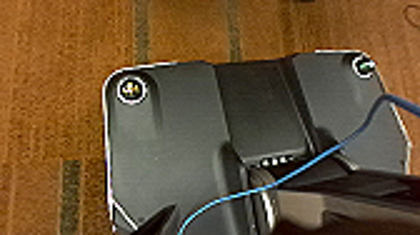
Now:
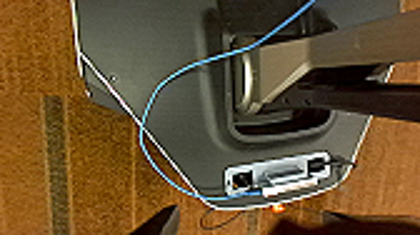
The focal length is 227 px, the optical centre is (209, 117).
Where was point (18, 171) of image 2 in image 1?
out of view
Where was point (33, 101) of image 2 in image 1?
[53, 166]
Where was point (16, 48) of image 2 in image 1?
[45, 119]
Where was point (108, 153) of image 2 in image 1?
hidden
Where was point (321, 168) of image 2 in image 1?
hidden
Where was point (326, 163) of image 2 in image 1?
hidden
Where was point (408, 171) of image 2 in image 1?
out of view
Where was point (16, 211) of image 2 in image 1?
out of view
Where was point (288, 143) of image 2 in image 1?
hidden
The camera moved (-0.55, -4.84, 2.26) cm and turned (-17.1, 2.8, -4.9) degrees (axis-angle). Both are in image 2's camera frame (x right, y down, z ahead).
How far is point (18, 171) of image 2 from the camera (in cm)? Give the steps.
In image 1: out of view, so can't triangulate
Depth by eye ≈ 62.7 cm
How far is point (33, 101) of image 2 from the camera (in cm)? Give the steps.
In image 1: (53, 166)
Lens distortion: small
Corrected for the turn = (53, 166) rotated by (17.1, -2.8, 4.9) degrees = (37, 84)
Parallax in y = 84 − 101 = -17 px
Pixels from centre = 84 − 117 = -33 px
Depth = (focal length × move down − pixels from centre × move ahead) / parallax = (227 × (-4.84) − (-33) × 2.26) / (-17) = (-1098.68 − (-74.58)) / (-17) = -1024.1 / (-17) = 60.2 cm
